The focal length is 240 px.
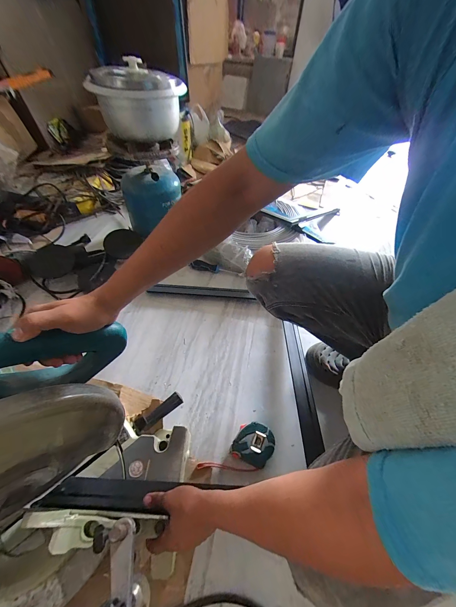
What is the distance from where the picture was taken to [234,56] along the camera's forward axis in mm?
2068

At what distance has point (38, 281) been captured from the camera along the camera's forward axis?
764 mm

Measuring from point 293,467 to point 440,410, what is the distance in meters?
0.450

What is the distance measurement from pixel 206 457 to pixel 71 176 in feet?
3.873

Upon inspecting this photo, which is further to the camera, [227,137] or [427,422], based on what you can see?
[227,137]

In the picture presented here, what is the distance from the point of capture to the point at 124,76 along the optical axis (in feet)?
2.024

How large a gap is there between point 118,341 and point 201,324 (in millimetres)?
374

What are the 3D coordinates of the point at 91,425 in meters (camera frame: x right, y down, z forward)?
(-0.187, 0.168, 0.334)

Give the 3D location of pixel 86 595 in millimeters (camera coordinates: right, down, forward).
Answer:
(-222, 458, 381)

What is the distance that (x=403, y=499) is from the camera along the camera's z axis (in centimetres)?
15.8

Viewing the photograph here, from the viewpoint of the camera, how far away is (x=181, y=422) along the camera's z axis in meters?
0.557

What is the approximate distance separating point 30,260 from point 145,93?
58.3 cm

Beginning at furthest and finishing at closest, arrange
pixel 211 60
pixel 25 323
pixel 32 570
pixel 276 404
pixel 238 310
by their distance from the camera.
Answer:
pixel 211 60, pixel 238 310, pixel 276 404, pixel 32 570, pixel 25 323

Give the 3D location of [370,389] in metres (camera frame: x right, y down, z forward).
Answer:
(0.117, 0.071, 0.200)

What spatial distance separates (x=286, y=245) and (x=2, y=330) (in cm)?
82.2

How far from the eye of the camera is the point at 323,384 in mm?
630

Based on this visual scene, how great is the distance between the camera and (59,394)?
27.9 cm

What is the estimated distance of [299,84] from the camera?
0.229 m

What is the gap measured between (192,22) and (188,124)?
1.191ft

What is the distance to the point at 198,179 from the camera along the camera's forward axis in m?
1.196

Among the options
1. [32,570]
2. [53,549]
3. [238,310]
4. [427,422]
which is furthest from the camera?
[238,310]

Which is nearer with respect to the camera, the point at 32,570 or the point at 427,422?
the point at 427,422
